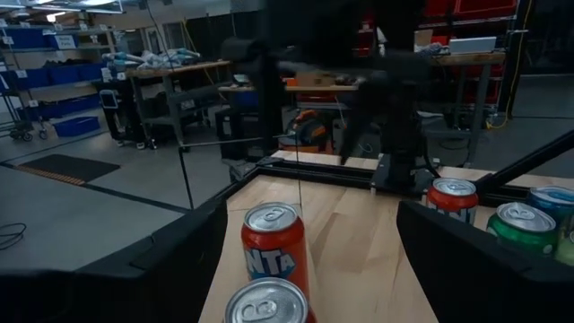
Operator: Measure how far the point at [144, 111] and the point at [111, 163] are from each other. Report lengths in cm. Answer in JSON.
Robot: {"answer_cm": 79}
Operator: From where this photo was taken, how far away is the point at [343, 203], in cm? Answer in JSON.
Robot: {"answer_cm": 63}
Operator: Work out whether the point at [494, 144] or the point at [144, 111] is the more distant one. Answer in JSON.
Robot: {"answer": "point at [144, 111]"}
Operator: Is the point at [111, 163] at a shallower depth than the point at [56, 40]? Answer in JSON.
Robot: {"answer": true}
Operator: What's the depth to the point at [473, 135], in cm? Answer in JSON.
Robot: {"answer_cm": 255}
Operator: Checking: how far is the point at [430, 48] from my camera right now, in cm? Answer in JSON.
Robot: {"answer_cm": 239}
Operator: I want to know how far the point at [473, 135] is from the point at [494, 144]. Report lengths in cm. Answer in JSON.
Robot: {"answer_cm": 54}
